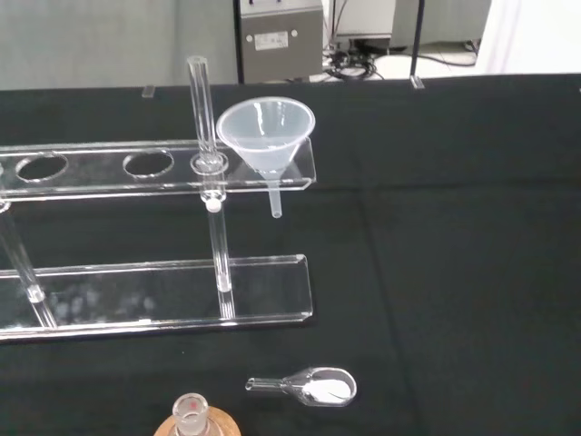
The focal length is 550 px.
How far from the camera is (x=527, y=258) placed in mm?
681

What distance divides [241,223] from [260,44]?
4.009 feet

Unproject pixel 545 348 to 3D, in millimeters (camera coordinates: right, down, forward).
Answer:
(261, 135, 581)

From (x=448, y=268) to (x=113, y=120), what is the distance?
1.939ft

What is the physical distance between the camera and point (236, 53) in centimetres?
174.7

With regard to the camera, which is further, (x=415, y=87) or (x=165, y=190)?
(x=415, y=87)

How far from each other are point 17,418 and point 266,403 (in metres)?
0.231

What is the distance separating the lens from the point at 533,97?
0.988m

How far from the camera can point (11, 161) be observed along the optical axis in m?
0.517

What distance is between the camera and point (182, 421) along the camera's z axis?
1.427 feet

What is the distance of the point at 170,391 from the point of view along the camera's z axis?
54.1 cm

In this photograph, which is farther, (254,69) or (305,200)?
(254,69)

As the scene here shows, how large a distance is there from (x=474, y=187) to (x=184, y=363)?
471 mm

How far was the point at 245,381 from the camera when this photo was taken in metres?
0.548

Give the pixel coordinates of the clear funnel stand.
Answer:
(154,295)

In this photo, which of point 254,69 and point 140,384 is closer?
point 140,384

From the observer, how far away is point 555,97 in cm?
98.8

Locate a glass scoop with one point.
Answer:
(313, 387)

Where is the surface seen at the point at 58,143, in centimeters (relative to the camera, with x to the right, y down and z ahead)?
(-36.5, -11.8, 87.1)
